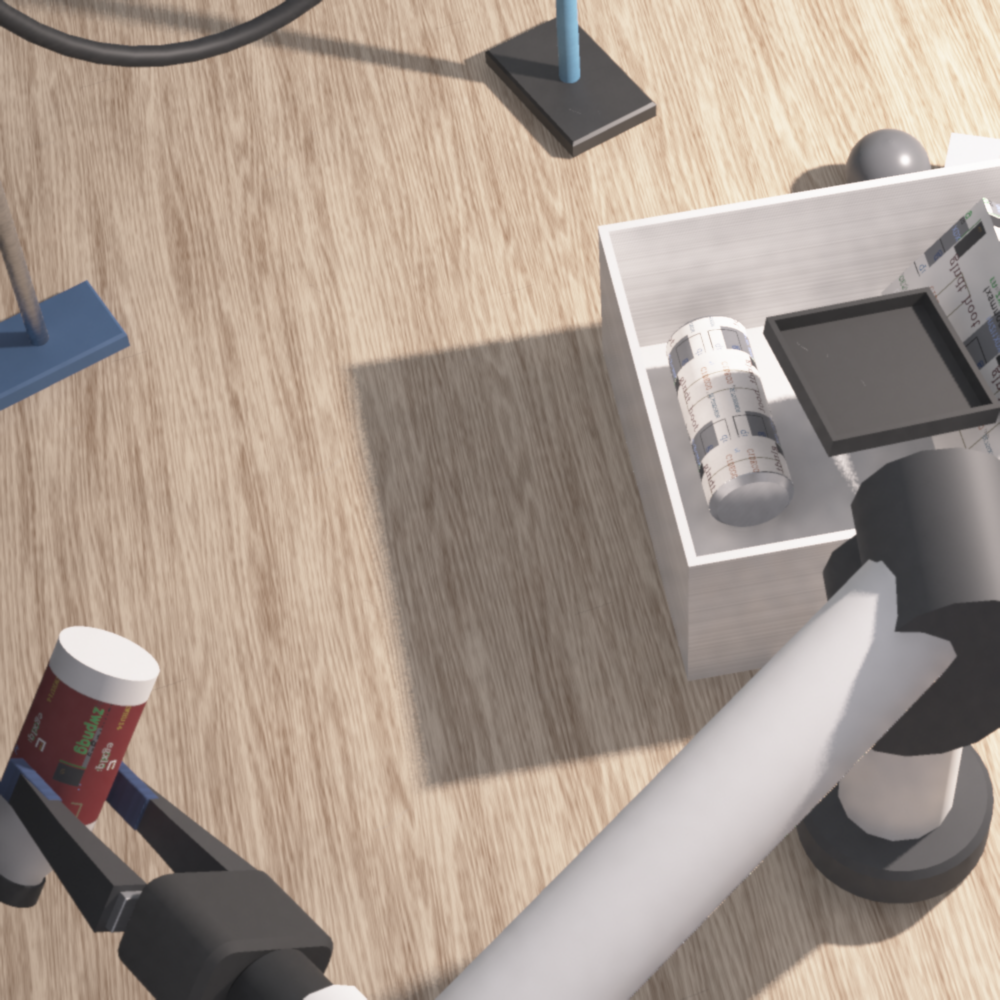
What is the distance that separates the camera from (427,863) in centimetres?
145.0

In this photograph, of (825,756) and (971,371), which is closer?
(825,756)

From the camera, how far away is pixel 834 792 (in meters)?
1.42

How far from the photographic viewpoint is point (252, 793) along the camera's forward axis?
148.3 centimetres

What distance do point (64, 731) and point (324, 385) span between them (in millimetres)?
417

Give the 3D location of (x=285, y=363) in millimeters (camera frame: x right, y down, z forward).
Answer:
(-141, -90, 1673)

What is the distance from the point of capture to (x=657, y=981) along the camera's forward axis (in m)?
1.40

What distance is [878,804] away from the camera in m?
1.38

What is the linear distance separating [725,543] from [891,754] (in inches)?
10.43

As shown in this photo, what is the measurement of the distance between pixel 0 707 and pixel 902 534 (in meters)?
0.59

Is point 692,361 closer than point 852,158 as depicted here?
Yes

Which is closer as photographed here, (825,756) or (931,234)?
(825,756)

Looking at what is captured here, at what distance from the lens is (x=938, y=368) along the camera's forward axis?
5.020ft

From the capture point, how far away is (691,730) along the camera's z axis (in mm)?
1492

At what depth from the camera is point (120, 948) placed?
1.24 meters

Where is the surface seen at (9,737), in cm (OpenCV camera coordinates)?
(-29.2, 14.1, 151.5)

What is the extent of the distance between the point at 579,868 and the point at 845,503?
1.538 feet
